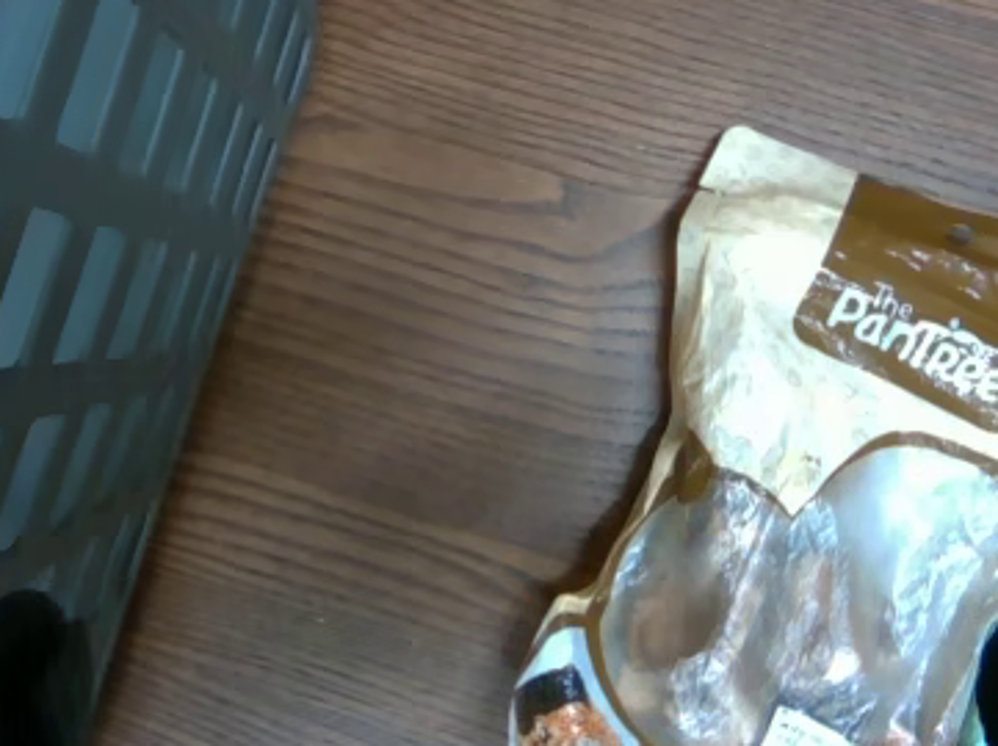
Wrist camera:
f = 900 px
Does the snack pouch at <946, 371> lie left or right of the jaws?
Right.
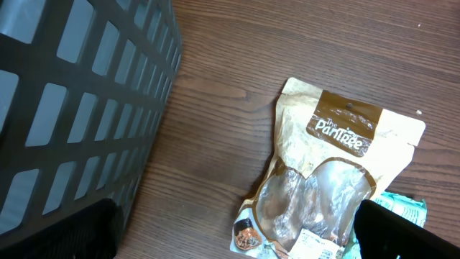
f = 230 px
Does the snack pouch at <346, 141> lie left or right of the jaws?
Right.
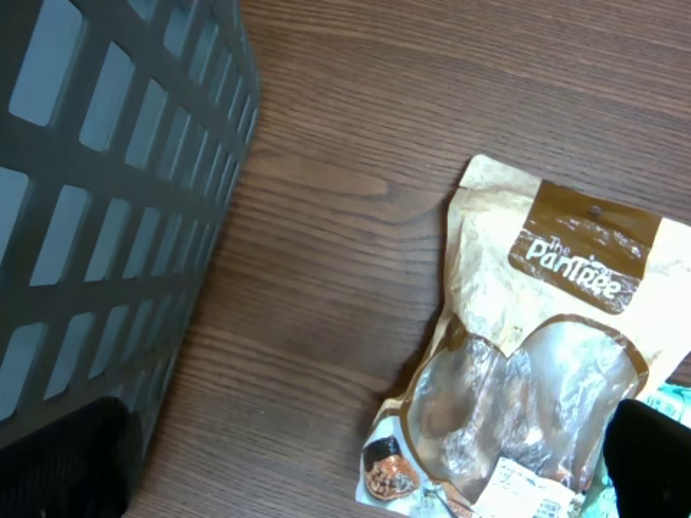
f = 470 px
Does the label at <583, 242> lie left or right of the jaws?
Right.
